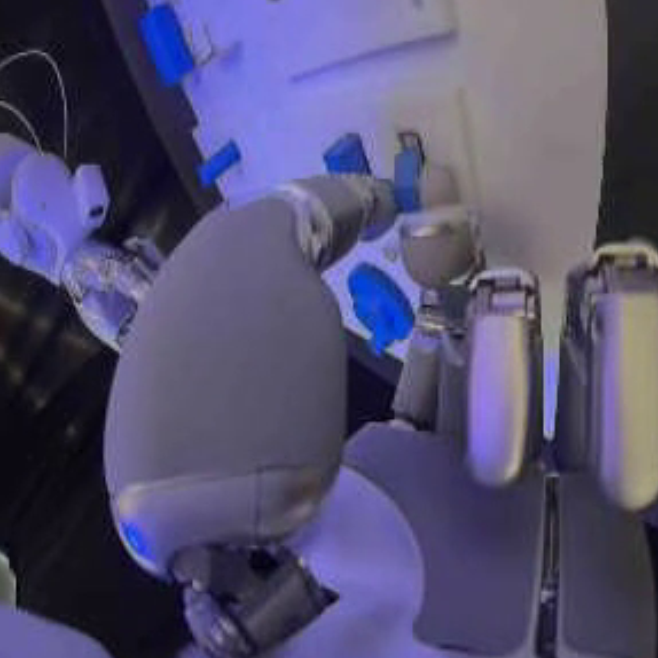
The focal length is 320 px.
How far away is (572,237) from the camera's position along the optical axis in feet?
0.318

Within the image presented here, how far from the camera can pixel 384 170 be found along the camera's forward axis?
14.3 cm

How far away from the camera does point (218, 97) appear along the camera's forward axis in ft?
0.776

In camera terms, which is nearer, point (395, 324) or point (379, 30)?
point (379, 30)

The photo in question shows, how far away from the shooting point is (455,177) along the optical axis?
0.378 ft

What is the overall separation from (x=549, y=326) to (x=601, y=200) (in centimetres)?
7.1

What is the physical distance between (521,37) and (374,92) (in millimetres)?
68

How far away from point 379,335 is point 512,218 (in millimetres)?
154

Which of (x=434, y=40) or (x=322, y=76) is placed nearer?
(x=434, y=40)

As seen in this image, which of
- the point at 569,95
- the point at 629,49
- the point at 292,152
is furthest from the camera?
the point at 292,152

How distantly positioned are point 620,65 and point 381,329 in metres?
0.214

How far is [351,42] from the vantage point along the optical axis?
105mm

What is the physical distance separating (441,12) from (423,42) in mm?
16

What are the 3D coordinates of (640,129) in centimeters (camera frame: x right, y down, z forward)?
(9.7, -4.5, 5.5)

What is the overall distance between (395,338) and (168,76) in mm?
280

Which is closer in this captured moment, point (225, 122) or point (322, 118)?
point (322, 118)

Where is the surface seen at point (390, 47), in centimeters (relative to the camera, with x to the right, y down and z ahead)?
(2.2, -9.0, 10.0)

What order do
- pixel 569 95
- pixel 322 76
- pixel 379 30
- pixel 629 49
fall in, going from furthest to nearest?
pixel 322 76 > pixel 379 30 > pixel 569 95 > pixel 629 49

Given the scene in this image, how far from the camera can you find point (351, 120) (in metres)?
0.139

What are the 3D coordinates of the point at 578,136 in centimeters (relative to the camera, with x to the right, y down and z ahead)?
(8.2, -4.8, 7.1)

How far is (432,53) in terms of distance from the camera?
0.090m

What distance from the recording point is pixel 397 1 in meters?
0.080

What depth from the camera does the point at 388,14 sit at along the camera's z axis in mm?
86
